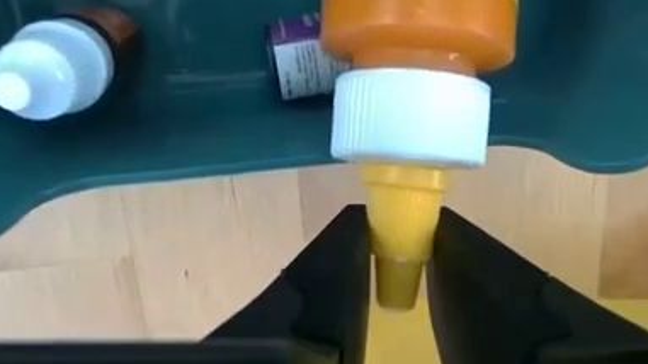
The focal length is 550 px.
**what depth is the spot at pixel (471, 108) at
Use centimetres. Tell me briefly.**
The camera is 9 centimeters from the spot at pixel (471, 108).

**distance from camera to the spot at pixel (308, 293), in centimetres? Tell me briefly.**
The camera is 7 centimeters from the spot at pixel (308, 293).

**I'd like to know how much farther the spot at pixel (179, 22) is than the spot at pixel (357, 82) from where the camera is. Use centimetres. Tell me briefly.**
About 4 centimeters.

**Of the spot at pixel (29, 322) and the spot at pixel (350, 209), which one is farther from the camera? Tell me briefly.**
The farther one is the spot at pixel (29, 322).

